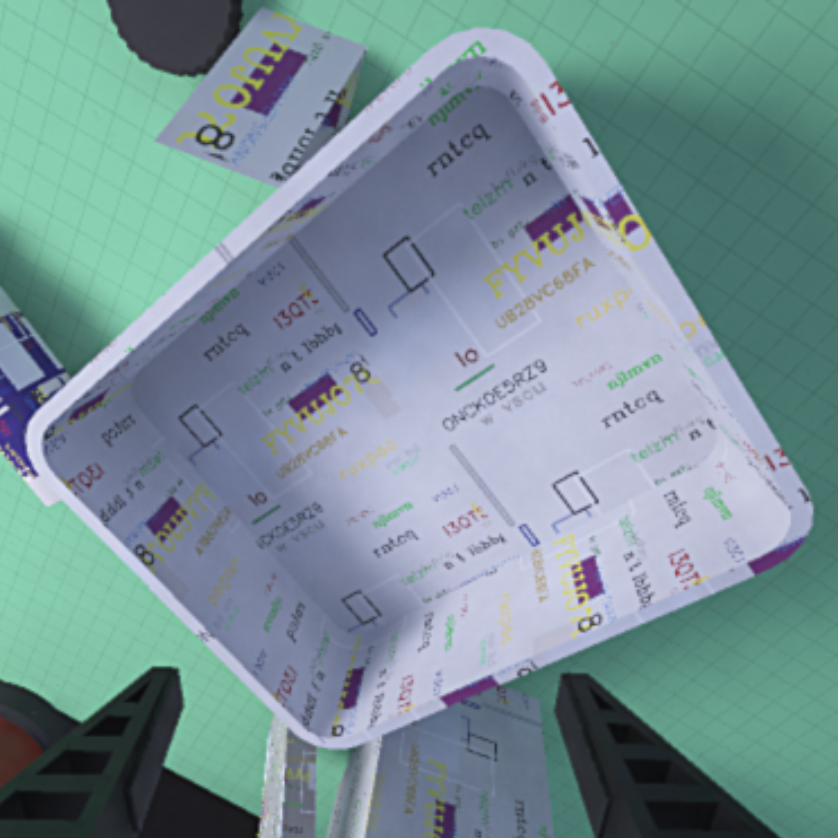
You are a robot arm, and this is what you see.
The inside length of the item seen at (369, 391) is 22.3 centimeters.
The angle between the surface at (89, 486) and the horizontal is 90°.
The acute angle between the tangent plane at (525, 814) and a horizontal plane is 90°.
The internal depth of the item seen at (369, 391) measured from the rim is 7.1 centimeters.
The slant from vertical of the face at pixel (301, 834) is 0°.
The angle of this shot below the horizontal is 67°.
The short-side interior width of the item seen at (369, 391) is 19.1 centimeters.
